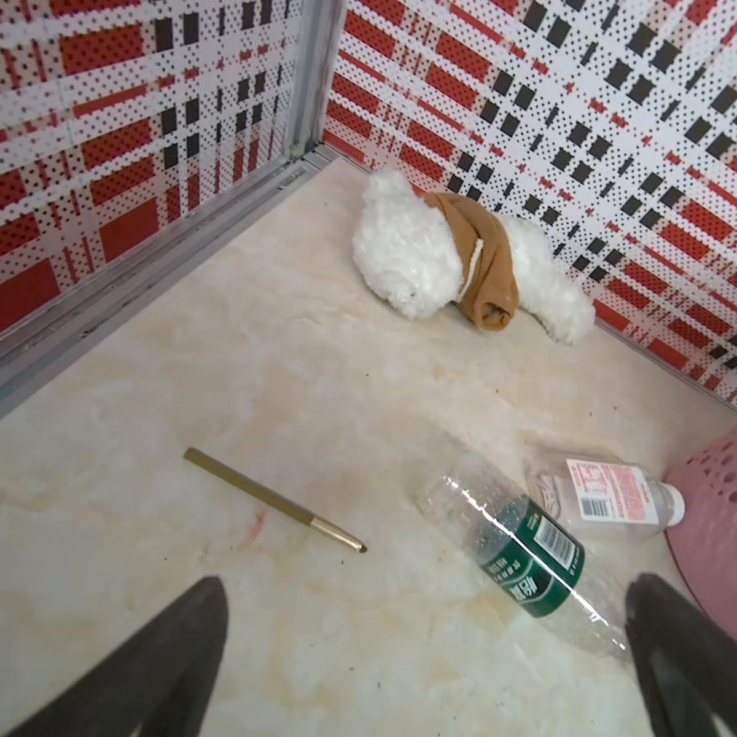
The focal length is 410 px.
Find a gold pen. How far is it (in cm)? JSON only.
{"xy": [274, 498], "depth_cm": 29.8}
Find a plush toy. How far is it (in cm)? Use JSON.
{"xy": [424, 255], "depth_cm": 38.9}
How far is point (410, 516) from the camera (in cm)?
33.4
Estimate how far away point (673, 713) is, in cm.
8.0
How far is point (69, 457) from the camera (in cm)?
26.6
